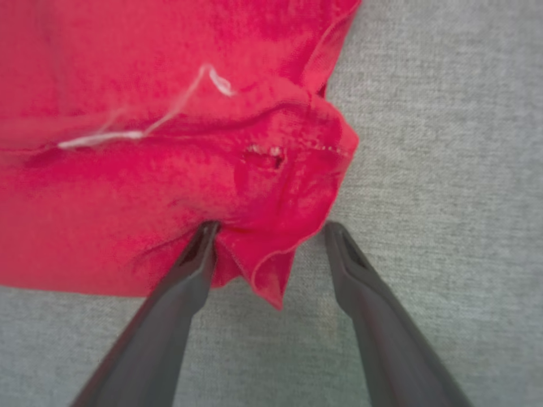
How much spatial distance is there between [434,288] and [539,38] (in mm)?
91

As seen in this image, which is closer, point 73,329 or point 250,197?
point 250,197

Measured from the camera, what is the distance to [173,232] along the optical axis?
0.327 feet

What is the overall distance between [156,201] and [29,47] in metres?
0.08

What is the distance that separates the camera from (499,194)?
0.304ft

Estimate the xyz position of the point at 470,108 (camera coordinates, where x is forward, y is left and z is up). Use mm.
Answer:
(92, -66, 31)

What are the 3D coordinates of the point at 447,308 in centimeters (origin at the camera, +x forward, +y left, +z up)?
(9.6, -6.0, -3.6)

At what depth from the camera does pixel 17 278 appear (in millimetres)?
106

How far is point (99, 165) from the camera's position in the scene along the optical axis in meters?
0.10

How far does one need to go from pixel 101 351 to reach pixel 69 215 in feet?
0.19

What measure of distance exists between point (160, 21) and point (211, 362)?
0.13 meters

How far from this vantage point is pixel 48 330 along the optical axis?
11.2cm

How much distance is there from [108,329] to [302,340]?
77 millimetres

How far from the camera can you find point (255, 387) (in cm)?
10.6

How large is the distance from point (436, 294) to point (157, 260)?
99 millimetres

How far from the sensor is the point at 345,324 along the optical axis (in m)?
0.10

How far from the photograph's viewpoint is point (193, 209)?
9.6 centimetres

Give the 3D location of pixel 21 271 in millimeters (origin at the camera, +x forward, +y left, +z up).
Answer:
(105, 100, -27)

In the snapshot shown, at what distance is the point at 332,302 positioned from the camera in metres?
0.10
